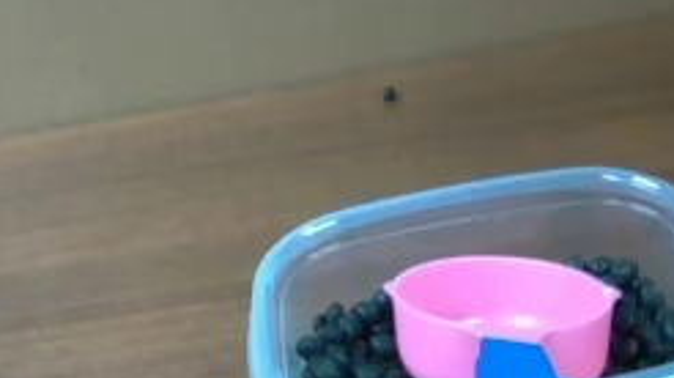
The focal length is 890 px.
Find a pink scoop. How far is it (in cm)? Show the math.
Pixel: (469, 297)
Opposite edges: (397, 339), (611, 306)
Apparent span = sqrt((611 - 397)^2 + (339 - 306)^2) = 217 px
Real span ≈ 7.1 cm
Depth = focal length * real span / apparent span = 890 * 7.1 / 217 = 29.1 cm
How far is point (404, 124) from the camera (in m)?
0.559
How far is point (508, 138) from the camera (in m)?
0.522
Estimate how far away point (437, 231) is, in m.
0.343
